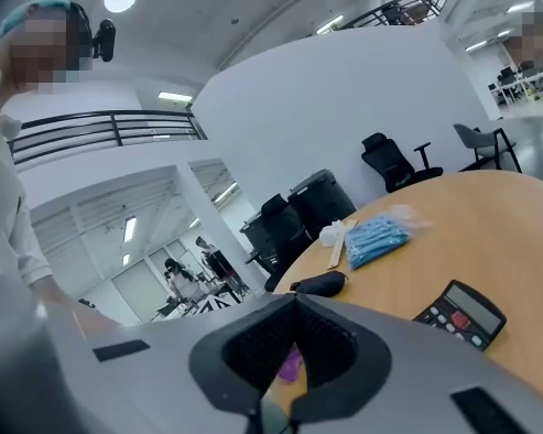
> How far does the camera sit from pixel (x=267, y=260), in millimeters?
2187 millimeters
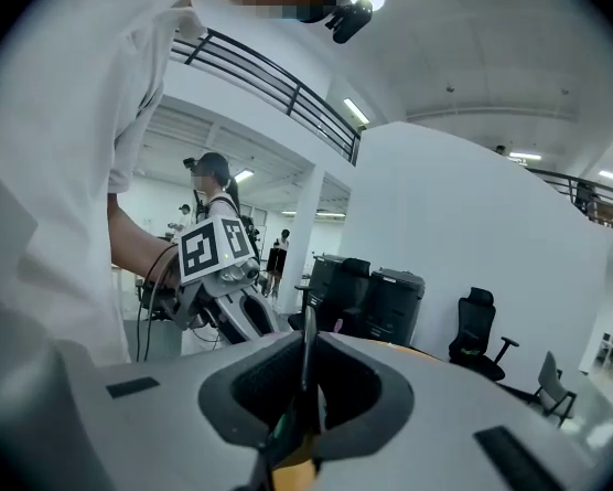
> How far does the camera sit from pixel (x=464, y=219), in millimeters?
1491 millimeters
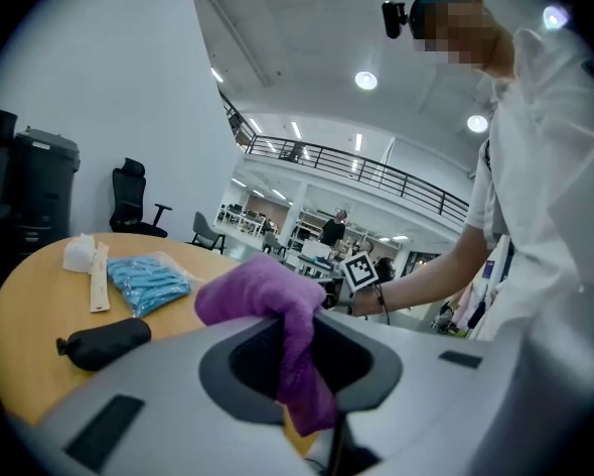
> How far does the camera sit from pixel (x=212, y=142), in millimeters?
2013 millimeters
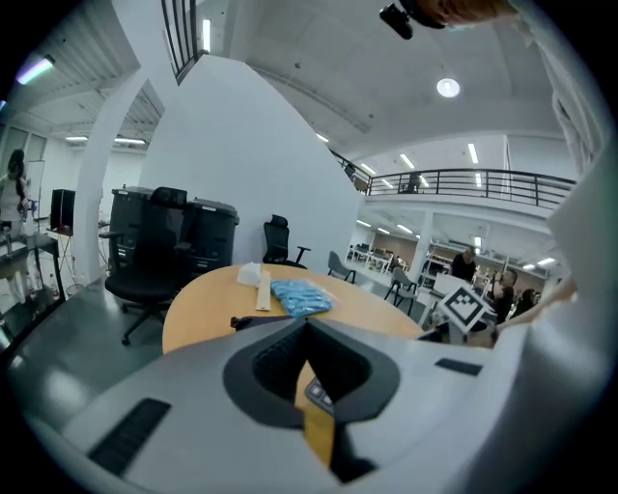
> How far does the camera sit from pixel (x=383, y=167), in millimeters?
5543 millimeters
